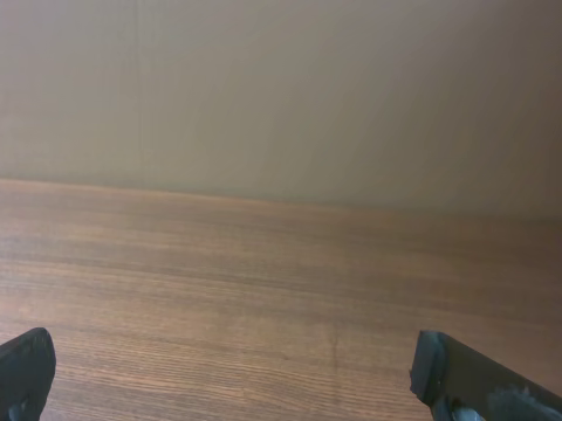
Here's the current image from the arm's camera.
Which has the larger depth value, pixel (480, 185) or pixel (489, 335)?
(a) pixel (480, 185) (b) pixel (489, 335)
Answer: a
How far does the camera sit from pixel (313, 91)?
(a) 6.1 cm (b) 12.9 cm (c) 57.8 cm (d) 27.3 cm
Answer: c
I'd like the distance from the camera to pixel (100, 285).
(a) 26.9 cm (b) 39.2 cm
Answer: b
